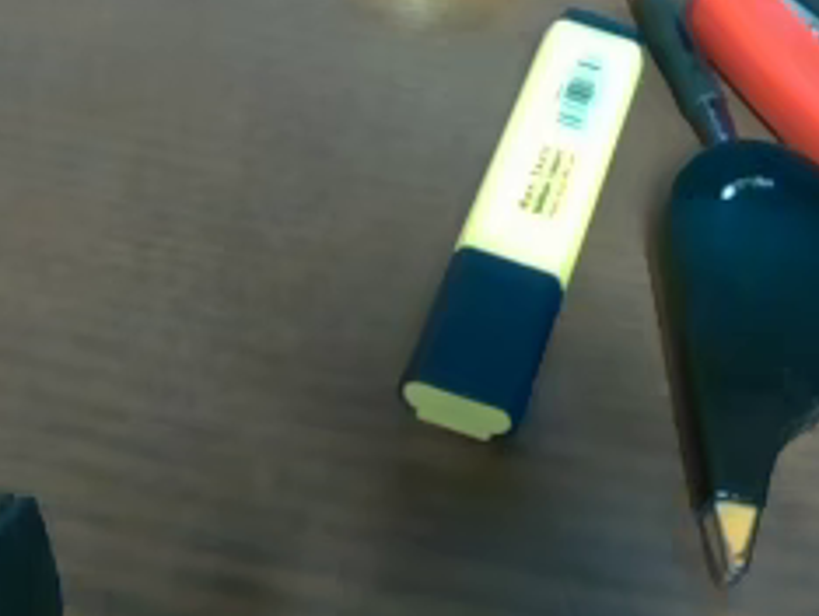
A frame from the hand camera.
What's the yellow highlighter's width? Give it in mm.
about 24 mm

